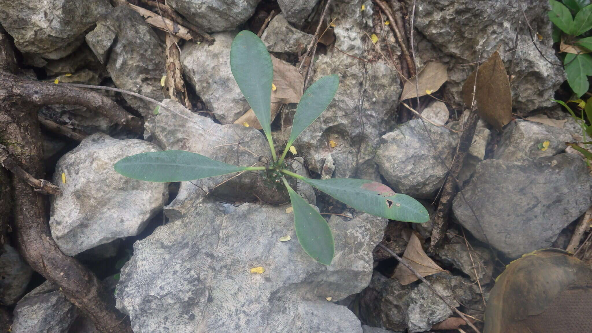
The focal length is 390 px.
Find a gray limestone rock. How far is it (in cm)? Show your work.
Location: (224, 278)
Endpoints: (120, 281), (371, 266)
Apparent size = √((371 - 120)² + (281 - 266)²) = 251 px
Physical size ≈ 21.1 cm
Depth = focal length × physical size / apparent size = 390 × 21.1 / 251 = 32.8 cm
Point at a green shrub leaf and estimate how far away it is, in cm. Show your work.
Location: (172, 166)
Endpoints: (113, 166), (247, 168)
Apparent size = √((247 - 113)² + (168 - 166)²) = 134 px
Physical size ≈ 10.2 cm
Depth = focal length × physical size / apparent size = 390 × 10.2 / 134 = 29.7 cm
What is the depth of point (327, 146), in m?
0.390
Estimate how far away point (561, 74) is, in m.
0.401
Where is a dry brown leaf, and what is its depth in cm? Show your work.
Location: (490, 92)
Endpoints: (485, 61), (498, 129)
Apparent size = √((498 - 485)² + (129 - 61)²) = 69 px
Physical size ≈ 6.7 cm
Depth = focal length × physical size / apparent size = 390 × 6.7 / 69 = 37.9 cm
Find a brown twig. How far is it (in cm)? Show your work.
Location: (61, 129)
Endpoints: (37, 117), (83, 139)
Apparent size = √((83 - 37)² + (139 - 117)²) = 51 px
Physical size ≈ 5.2 cm
Depth = focal length × physical size / apparent size = 390 × 5.2 / 51 = 39.8 cm
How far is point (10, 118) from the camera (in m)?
0.338
